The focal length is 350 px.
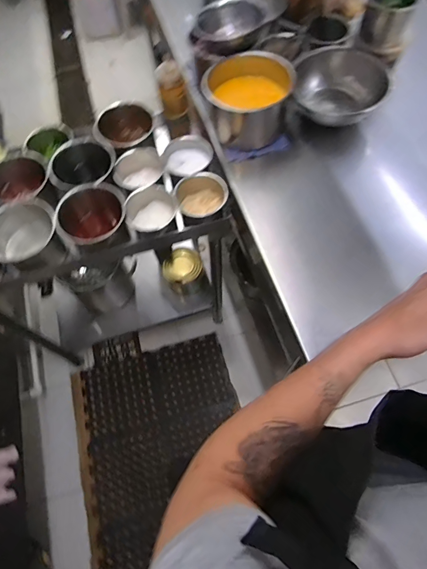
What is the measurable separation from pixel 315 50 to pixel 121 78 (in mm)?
1685

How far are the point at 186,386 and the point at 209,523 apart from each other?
117.4 centimetres

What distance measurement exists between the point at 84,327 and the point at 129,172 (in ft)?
2.691

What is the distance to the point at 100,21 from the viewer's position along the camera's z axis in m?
2.097

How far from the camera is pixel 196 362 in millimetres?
1425

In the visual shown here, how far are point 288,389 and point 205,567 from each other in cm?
19.1

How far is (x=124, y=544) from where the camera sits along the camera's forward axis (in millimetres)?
1154

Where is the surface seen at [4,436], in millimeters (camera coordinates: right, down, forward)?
(-564, 411, 942)

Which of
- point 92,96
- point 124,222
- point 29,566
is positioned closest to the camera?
point 124,222

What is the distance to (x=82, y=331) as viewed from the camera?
1447 millimetres

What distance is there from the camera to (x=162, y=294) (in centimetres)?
135.4

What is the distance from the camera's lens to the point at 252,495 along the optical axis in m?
0.331

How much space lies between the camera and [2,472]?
32.50 inches

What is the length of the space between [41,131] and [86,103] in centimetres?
152.5

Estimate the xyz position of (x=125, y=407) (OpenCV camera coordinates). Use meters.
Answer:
(-0.346, 0.483, 1.371)

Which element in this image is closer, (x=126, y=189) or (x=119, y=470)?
(x=126, y=189)

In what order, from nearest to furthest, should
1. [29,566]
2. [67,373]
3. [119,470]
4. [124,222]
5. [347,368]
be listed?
[347,368]
[124,222]
[29,566]
[119,470]
[67,373]

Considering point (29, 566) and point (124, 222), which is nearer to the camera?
point (124, 222)

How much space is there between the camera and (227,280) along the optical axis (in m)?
1.547

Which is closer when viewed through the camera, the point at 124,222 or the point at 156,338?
the point at 124,222

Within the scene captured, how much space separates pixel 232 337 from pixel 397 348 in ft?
3.804

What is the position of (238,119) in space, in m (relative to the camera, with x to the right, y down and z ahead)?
(0.057, -0.378, 0.803)

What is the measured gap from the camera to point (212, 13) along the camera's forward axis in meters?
0.820
